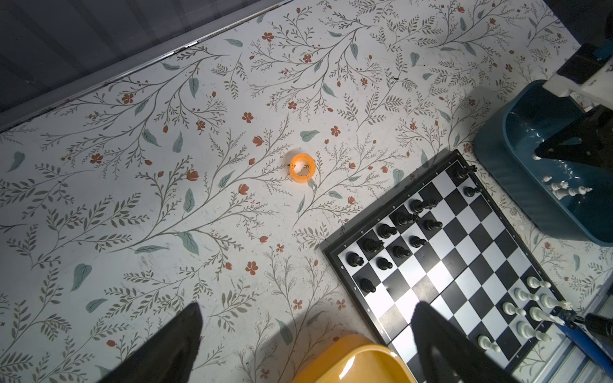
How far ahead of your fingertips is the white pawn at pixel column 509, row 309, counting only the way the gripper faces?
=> 14.4 centimeters.
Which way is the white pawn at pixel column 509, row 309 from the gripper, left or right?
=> Right.
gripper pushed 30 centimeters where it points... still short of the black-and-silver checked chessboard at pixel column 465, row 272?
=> No.
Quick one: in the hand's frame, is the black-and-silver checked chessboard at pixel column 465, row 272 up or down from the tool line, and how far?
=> Down: 15.9 centimeters.
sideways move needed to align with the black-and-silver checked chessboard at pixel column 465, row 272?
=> Right: 24.1 centimeters.
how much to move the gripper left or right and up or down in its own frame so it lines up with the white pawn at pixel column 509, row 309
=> Right: 30.0 centimeters / down: 19.7 centimeters.
